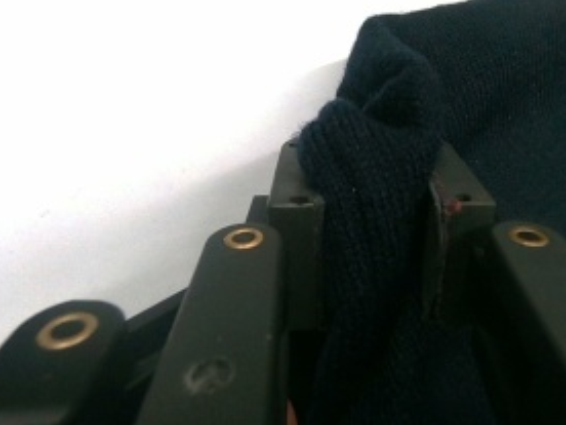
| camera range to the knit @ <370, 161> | 0.087 m |
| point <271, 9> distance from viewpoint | 0.146 m |
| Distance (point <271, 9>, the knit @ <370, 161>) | 0.085 m |
